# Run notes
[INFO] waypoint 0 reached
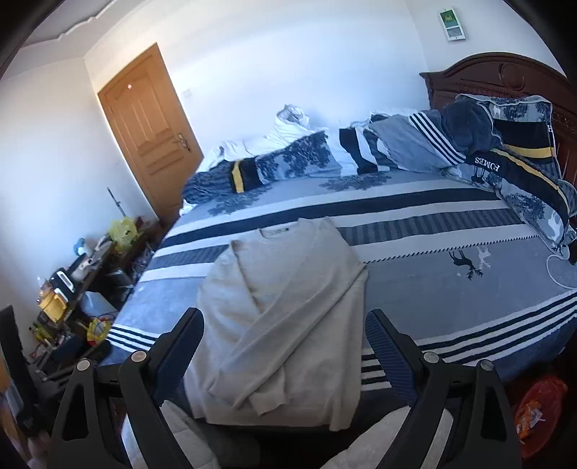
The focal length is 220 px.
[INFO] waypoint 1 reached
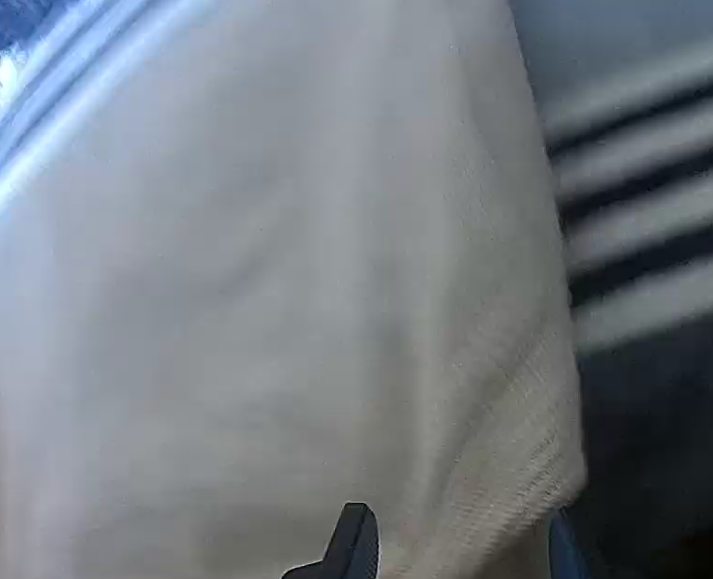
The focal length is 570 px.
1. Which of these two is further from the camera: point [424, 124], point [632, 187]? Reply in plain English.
The more distant is point [424, 124].
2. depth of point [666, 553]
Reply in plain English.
Roughly 11.8 cm from the viewpoint.
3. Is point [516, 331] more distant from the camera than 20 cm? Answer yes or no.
no
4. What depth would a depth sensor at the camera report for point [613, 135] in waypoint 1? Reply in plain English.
Its depth is about 15.5 cm.
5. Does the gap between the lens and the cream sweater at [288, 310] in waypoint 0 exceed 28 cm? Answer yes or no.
yes
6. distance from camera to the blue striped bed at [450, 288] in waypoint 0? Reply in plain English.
40.1 cm.
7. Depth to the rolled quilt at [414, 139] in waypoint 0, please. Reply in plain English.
Maybe 69.2 cm.
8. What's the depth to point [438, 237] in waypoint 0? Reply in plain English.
Point [438, 237] in waypoint 0 sits about 52.2 cm away.
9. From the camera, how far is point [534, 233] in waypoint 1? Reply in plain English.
Point [534, 233] in waypoint 1 sits about 14.7 cm away.
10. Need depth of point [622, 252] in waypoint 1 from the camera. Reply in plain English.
14.2 cm or so.
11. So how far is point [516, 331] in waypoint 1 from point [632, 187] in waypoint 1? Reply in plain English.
Looks like 5.6 cm.
